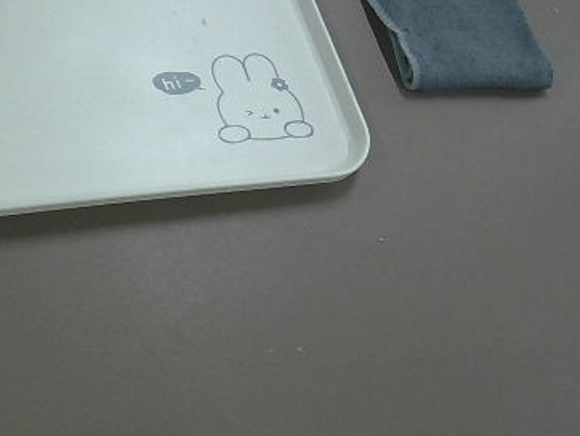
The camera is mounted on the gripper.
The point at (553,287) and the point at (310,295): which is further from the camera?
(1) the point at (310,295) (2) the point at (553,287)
2
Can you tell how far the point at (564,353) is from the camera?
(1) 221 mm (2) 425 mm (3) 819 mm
2
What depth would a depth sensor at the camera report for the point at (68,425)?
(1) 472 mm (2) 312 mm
2
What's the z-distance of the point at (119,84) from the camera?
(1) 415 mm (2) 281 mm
1
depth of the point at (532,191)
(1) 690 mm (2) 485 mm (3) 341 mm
2
